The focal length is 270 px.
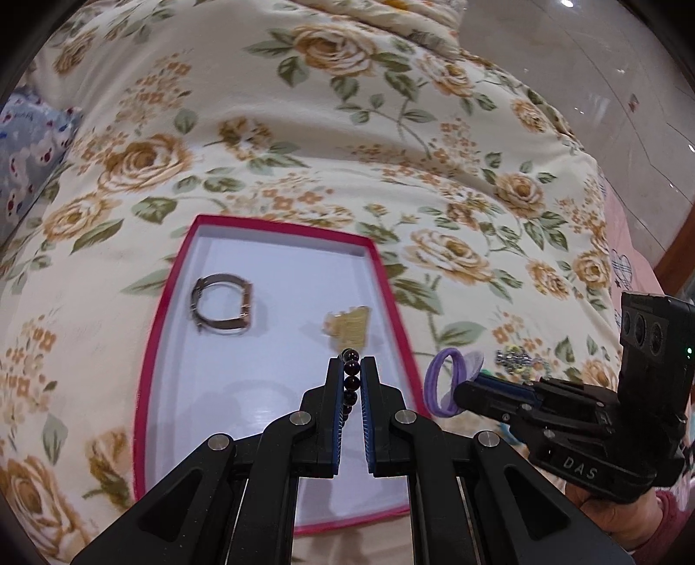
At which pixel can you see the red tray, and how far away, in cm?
(383, 285), 28.4 cm

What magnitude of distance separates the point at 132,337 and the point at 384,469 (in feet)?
0.752

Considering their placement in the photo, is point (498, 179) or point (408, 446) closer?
point (408, 446)

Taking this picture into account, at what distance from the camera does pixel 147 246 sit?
0.251m

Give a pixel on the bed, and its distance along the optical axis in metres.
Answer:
(304, 144), 0.435 metres

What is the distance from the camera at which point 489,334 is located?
30.9 cm

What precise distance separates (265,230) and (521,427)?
29.8 cm

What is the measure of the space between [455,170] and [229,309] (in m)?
0.558

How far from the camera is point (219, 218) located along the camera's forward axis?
26.3 cm

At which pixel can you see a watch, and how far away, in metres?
(224, 309), 0.223 metres

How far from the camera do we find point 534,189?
1.882 feet

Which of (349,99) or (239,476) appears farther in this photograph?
(349,99)

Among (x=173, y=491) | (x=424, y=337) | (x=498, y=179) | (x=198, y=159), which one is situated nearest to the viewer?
(x=173, y=491)

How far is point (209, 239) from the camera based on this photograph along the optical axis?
0.880 feet

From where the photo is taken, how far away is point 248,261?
269 millimetres

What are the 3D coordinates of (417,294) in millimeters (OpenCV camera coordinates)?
(80, -4, 322)

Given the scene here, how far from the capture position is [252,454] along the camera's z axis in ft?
0.218

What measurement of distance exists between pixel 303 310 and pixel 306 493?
0.164 m

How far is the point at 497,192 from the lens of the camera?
0.575 meters

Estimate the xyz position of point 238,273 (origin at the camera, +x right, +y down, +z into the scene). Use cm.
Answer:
(-11.6, -2.5, 25.4)
